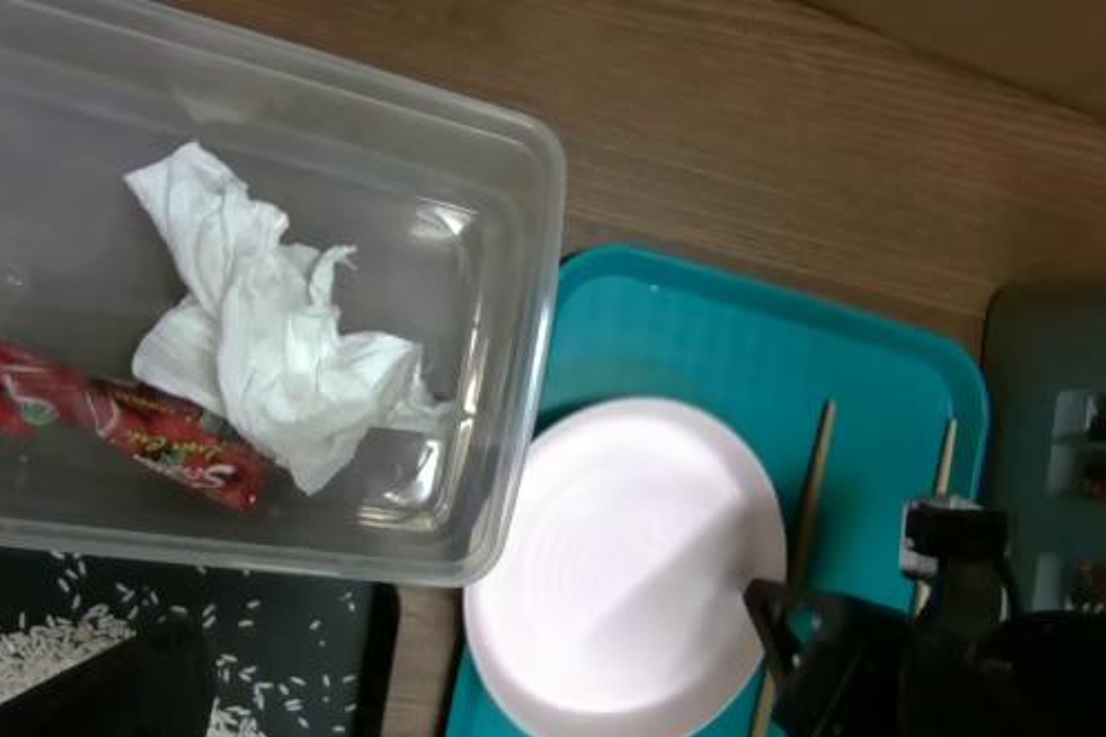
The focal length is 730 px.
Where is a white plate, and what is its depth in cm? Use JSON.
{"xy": [615, 646], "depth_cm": 39.7}
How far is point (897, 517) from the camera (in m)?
0.452
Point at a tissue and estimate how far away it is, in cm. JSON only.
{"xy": [243, 348], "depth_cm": 30.0}
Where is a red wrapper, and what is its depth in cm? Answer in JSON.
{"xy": [36, 392], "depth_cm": 30.1}
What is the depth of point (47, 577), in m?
0.323
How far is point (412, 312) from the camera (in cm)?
37.1
